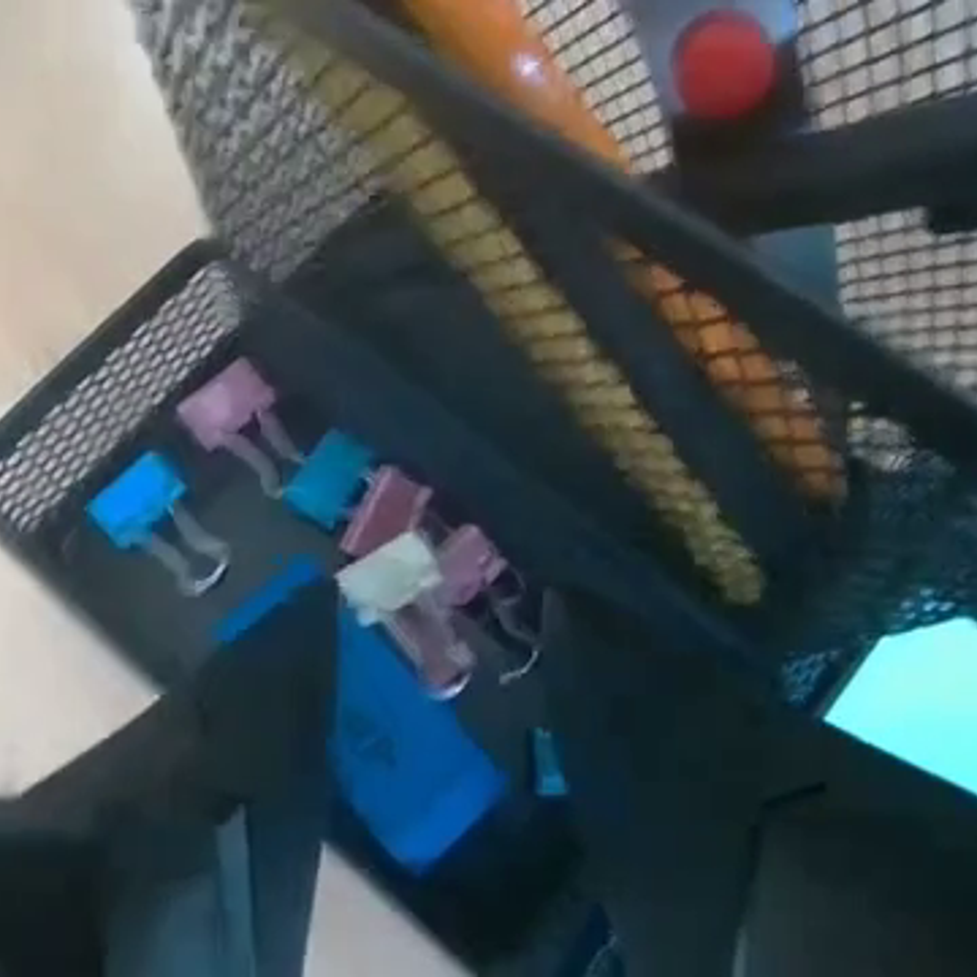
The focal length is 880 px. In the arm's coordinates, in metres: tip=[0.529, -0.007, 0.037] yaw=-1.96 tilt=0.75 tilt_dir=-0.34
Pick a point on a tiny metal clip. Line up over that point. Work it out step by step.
Tiny metal clip: at (137, 500)
Where the gripper would land: (443, 681)
Gap right in the picture ≈ -0.052 m
Gap up in the picture ≈ 0.031 m
Picture right, in the arm's axes = (cos(yaw), sin(yaw)) = (cos(-1.96), sin(-1.96)) = (-0.379, -0.925)
Picture up, in the arm's axes = (-sin(yaw), cos(yaw)) = (0.925, -0.379)
Move = gap right × picture right + gap up × picture up = -0.052 × (-0.379, -0.925) + 0.031 × (0.925, -0.379) = (0.048, 0.036) m
Goal = tip + move = (0.529, -0.007) + (0.048, 0.036) = (0.577, 0.029) m
Distance to move = √(0.048² + 0.036²) = 0.060 m
Lined up to begin with (within 0.02 m)? 0.060 ≥ 0.02, so no
